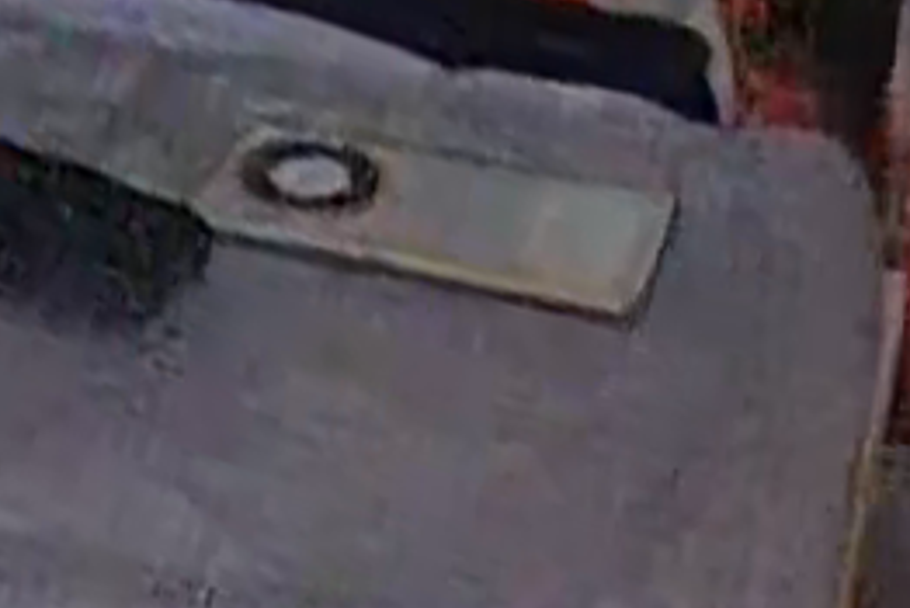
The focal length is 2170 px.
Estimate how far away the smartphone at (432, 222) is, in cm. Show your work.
Edges: (209, 179), (661, 258)
Actual size parallel to the image plane ≈ 16.1 cm
Size in pixels = √((661 − 209)² + (258 − 179)²) = 459 px
Depth = focal length × actual size ÷ size in pixels = 2170 × 16.1 ÷ 459 = 76.1 cm
